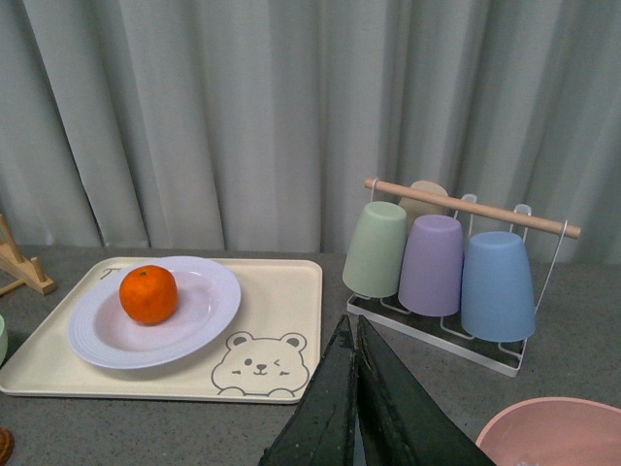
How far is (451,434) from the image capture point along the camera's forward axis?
6.3 cm

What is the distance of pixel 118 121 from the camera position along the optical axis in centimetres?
61.3

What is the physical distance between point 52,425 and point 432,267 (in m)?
0.446

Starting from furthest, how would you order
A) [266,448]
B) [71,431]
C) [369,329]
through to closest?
[71,431], [266,448], [369,329]

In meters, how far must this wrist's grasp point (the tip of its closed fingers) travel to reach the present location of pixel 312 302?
0.480

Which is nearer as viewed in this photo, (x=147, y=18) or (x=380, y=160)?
(x=147, y=18)

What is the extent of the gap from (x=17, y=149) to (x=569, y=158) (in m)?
0.888

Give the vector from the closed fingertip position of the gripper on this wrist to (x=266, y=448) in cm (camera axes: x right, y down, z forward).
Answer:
(-5.2, 18.4, 27.6)

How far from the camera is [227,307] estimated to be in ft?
1.708

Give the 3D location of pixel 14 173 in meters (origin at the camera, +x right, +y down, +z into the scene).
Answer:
(-0.509, -0.111, 0.655)

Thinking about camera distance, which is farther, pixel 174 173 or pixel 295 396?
pixel 174 173

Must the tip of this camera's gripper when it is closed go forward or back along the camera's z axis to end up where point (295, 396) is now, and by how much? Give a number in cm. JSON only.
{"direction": "forward", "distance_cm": 33.0}

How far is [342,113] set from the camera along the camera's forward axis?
598mm

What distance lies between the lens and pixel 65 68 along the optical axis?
21.11 inches

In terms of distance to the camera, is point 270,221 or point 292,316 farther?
point 270,221

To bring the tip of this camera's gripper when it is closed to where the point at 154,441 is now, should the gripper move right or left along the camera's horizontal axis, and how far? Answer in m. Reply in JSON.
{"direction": "left", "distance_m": 0.167}

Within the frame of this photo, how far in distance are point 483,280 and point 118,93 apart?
22.83 inches

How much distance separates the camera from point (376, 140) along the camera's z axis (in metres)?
0.599

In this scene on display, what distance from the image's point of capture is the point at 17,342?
1.686 ft

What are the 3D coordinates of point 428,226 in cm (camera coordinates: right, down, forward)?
(13.4, -1.3, 44.1)

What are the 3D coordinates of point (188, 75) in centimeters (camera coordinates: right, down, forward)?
(-17.6, -23.3, 55.1)

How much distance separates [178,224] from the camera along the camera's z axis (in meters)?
0.685

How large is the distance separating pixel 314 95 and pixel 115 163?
13.35 inches

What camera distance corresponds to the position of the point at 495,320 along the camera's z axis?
0.415 meters

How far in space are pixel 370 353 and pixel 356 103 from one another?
1.804 ft

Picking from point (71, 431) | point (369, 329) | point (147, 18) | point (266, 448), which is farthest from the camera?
point (147, 18)

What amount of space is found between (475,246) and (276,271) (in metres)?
0.334
